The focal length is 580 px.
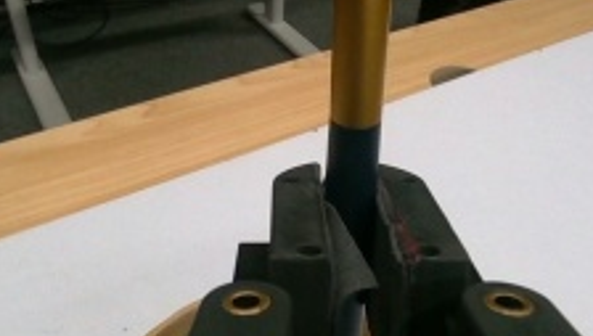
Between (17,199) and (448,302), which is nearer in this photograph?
(448,302)

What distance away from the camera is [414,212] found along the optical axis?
92 mm

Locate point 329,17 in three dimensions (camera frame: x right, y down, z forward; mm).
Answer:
(110, -506, 1954)

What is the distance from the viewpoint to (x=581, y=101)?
0.39m

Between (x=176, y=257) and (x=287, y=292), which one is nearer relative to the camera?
(x=287, y=292)

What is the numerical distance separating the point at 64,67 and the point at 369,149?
1675 mm

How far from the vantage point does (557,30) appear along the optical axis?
50.2cm

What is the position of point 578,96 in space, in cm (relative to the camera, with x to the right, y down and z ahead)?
(18.8, -4.8, 38.8)

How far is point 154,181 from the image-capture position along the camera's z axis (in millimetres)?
325

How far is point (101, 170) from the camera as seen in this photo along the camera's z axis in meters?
0.33

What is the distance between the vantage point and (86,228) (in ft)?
0.89

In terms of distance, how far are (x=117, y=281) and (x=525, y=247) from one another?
194 mm

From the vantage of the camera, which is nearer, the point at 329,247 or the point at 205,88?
the point at 329,247

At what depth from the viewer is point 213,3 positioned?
1.96m

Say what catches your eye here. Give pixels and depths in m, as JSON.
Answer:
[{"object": "stick", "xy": [361, 1], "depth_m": 0.086}]

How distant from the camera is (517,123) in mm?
361

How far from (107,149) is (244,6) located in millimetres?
1704

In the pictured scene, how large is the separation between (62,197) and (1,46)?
1.63 metres
